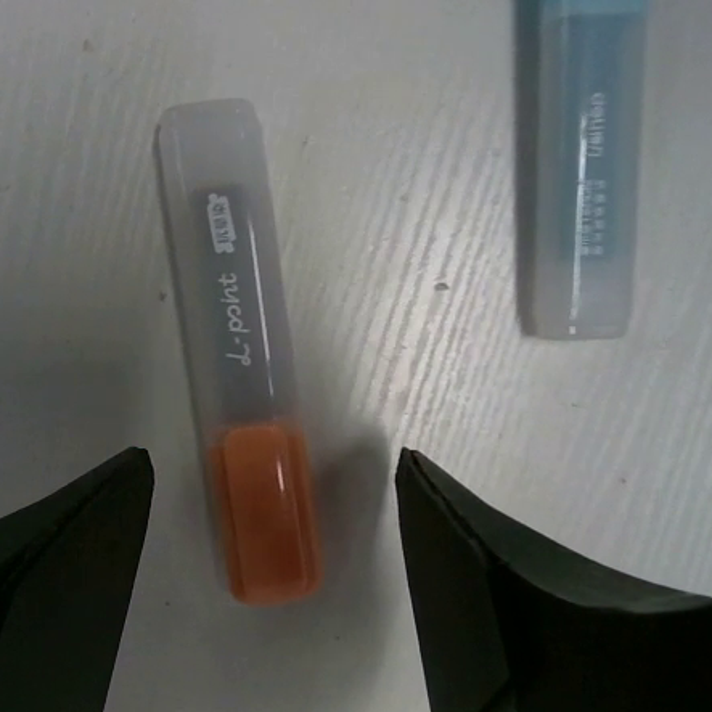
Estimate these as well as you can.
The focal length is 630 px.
Can you estimate how far the orange-capped pen near column 225, row 264 is from the light blue marker near column 593, row 39?
(A) 0.10 meters
(B) 0.17 meters
(A)
Is the orange-capped pen near column 225, row 264 more than 0.06 meters in width?
(A) Yes
(B) No
(B)
longest dimension the orange-capped pen near column 225, row 264
(A) 0.12 meters
(B) 0.21 meters
(A)
the depth at the light blue marker?
(A) 0.09 meters
(B) 0.14 meters
(B)
